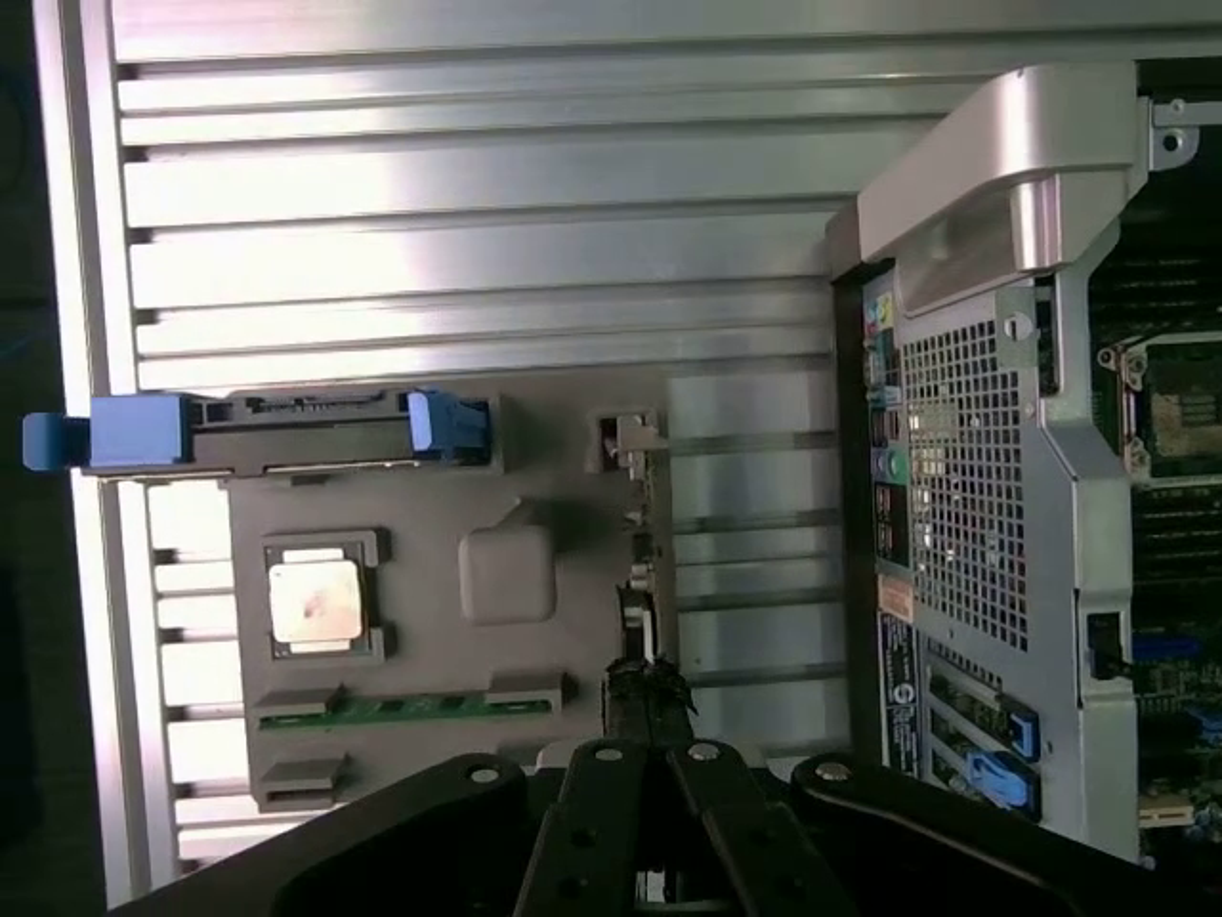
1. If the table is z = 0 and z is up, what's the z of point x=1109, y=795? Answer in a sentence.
Point x=1109, y=795 is 6.4 inches above the table.
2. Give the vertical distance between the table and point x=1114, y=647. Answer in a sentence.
Relative to the table, the height of point x=1114, y=647 is 6.4 inches.
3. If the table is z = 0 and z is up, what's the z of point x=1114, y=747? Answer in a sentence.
Measured up from the table, point x=1114, y=747 is at 6.4 inches.
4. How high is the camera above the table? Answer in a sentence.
The lens's height over the table is 14.9 inches.
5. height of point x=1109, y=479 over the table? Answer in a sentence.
Point x=1109, y=479 is 6.5 inches above the table.
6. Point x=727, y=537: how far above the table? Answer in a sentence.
Measured up from the table, point x=727, y=537 is at 0.0 inches.
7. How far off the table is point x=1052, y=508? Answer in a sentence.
Measured up from the table, point x=1052, y=508 is at 6.1 inches.
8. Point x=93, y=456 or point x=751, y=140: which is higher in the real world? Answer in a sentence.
Of point x=93, y=456 and point x=751, y=140, point x=93, y=456 is higher.
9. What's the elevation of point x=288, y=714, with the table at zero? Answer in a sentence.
Point x=288, y=714 is 1.2 inches above the table.
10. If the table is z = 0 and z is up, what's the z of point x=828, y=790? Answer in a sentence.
Relative to the table, the height of point x=828, y=790 is 11.0 inches.
